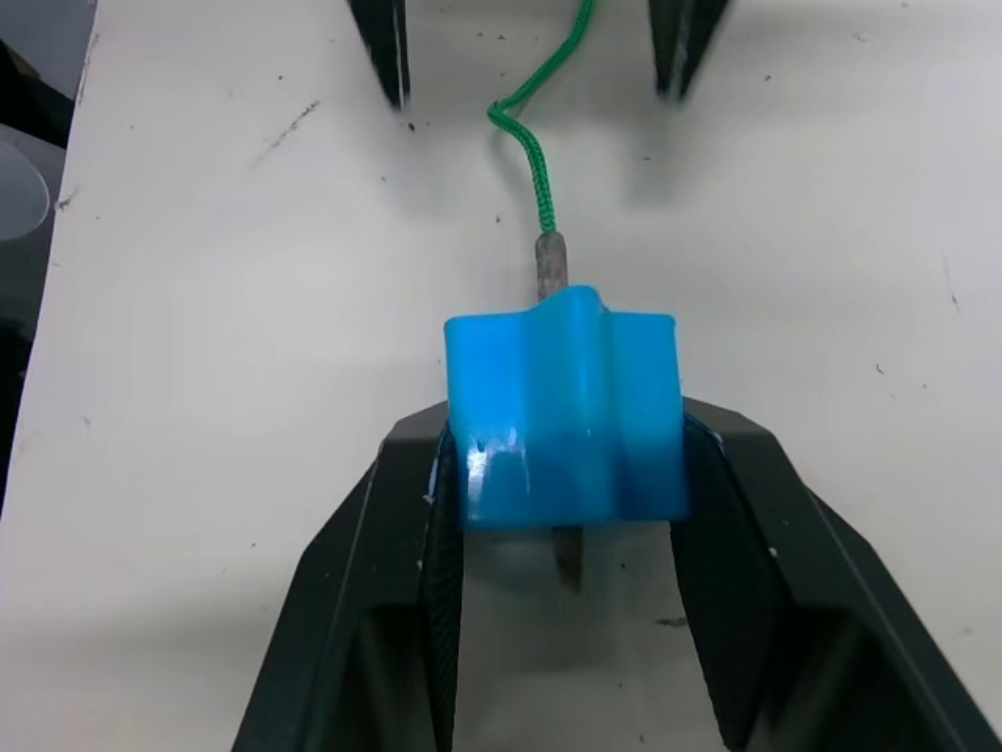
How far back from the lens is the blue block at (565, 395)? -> 7.6 centimeters
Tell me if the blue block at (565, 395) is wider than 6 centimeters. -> nope
